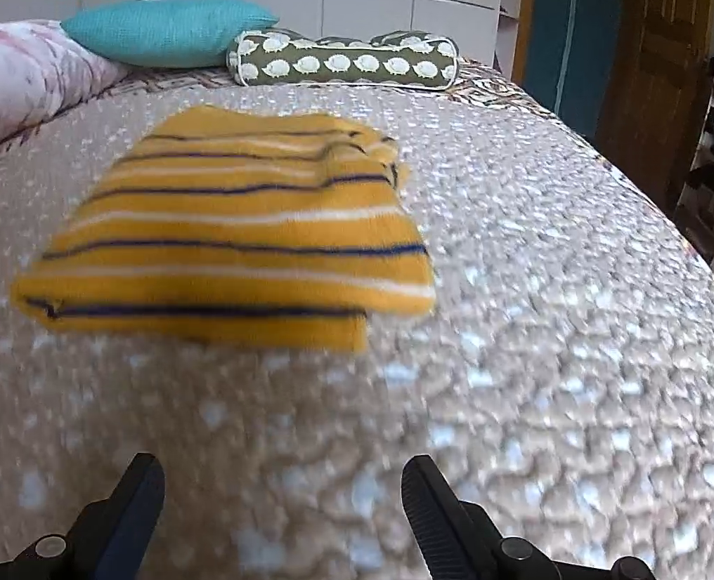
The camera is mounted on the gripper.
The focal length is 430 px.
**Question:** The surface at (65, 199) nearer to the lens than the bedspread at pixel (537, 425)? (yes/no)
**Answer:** no

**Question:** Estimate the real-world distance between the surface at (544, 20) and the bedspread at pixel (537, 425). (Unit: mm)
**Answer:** 3091 mm

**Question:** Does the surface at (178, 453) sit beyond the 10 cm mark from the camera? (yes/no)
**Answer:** yes

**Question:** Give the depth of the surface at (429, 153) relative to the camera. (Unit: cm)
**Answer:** 43.9 cm

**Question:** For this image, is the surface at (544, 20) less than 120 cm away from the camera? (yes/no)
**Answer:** no

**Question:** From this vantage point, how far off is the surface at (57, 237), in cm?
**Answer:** 21.4 cm

